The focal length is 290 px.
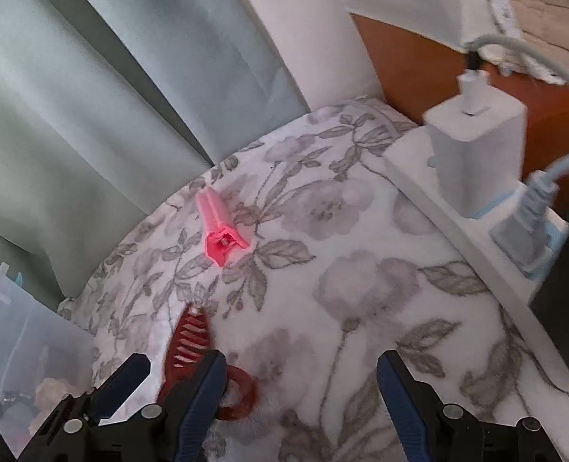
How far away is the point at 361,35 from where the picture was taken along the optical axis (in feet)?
0.757

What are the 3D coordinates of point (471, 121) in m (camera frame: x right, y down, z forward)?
(0.072, -0.047, 0.091)

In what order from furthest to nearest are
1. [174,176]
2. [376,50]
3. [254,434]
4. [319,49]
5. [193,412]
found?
[174,176]
[319,49]
[376,50]
[254,434]
[193,412]

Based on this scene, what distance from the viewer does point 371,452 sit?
3.91 inches

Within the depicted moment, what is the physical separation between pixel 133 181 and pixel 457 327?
1.161 feet

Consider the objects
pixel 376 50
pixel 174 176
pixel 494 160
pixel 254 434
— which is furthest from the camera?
pixel 174 176

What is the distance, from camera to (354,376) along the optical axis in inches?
5.08

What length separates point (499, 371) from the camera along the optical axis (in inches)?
3.63

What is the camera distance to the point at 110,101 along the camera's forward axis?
0.775ft

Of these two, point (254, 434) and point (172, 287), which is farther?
point (172, 287)

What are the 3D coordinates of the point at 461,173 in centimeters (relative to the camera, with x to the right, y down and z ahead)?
(7.4, -2.8, 10.5)

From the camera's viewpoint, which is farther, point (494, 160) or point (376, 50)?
point (376, 50)

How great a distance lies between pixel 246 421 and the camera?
0.141 meters

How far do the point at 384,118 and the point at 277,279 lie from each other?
18.6 cm

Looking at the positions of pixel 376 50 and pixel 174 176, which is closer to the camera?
pixel 376 50

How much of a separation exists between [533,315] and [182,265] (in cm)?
28.1

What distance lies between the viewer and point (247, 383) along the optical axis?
15.7 centimetres

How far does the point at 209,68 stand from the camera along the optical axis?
0.858 ft

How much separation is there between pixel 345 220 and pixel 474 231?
93 millimetres

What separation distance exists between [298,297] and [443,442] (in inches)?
5.13

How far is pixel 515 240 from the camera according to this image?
9.2 centimetres

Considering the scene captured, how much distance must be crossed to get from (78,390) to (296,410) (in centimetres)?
28.5

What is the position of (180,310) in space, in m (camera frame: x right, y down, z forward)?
(-0.091, 0.067, 0.233)
